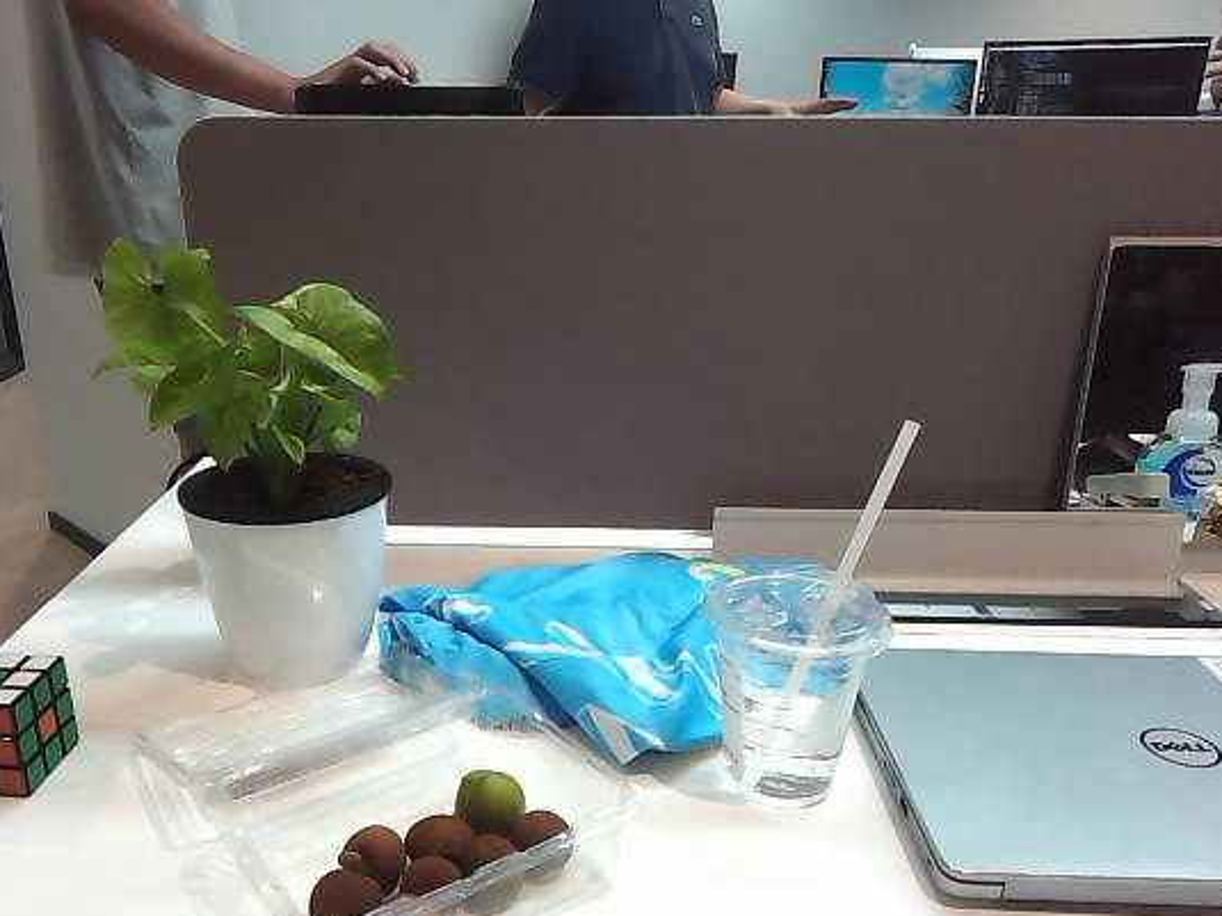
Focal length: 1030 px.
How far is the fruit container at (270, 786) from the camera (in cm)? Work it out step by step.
Actual size ≈ 25.0 cm
Opposite edges: (161, 821), (631, 804)
Apparent size = √((631 − 161)² + (821 − 804)²) = 470 px
Distance from the camera = focal length × actual size ÷ apparent size = 1030 × 25.0 ÷ 470 = 54.8 cm
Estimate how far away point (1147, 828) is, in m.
0.51
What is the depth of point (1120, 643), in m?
0.73
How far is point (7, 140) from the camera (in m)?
2.03
